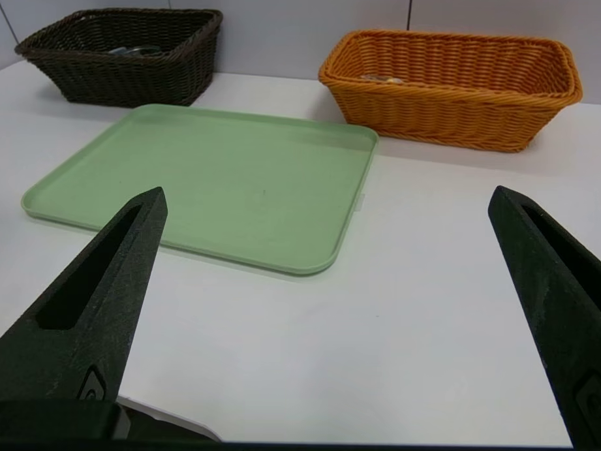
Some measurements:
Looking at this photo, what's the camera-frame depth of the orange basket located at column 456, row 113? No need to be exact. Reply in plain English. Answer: 493 mm.
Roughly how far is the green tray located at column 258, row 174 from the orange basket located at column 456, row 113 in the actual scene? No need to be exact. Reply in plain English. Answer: Roughly 243 mm.
